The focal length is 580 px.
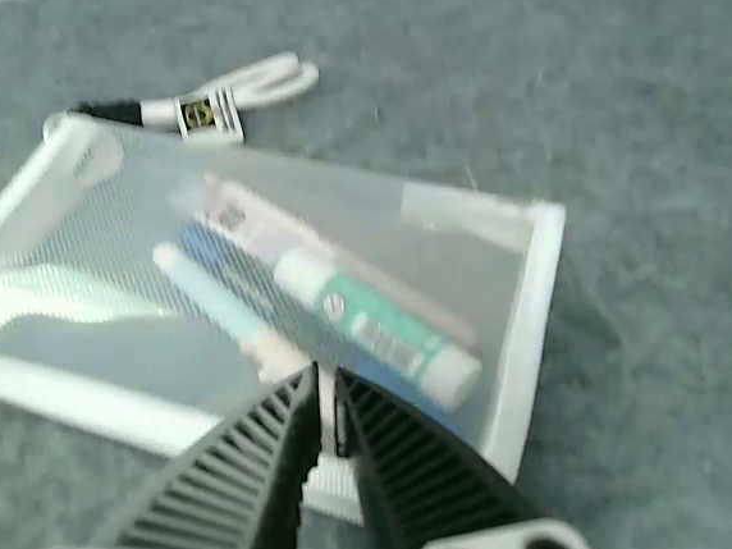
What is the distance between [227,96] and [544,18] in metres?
0.192

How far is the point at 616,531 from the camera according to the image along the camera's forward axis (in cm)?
17.4

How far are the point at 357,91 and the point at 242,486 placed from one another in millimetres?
274

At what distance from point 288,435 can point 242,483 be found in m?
0.012

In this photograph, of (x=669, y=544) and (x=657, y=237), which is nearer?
(x=669, y=544)

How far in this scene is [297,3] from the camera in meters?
0.379

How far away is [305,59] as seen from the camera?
1.122 ft

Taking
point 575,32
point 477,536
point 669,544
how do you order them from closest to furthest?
point 477,536 → point 669,544 → point 575,32

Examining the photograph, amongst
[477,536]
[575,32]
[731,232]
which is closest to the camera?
[477,536]

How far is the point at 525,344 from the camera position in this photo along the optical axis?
0.610ft

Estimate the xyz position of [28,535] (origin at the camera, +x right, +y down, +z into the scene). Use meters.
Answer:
(-0.105, 0.081, 0.180)

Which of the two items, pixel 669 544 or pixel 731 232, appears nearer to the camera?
pixel 669 544

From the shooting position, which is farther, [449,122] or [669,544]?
[449,122]

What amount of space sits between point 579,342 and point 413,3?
25.6 centimetres

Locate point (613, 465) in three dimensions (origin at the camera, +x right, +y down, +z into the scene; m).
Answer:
(0.081, 0.063, 0.187)

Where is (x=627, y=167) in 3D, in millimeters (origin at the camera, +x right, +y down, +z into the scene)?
(121, -49, 265)

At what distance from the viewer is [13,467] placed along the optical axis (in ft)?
0.627

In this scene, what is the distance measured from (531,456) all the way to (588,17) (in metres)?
0.272

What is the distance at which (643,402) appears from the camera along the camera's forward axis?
198mm

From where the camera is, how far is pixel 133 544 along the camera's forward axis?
69mm

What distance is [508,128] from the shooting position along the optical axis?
29.1cm

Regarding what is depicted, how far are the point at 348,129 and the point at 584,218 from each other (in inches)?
4.99

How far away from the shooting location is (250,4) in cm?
38.3
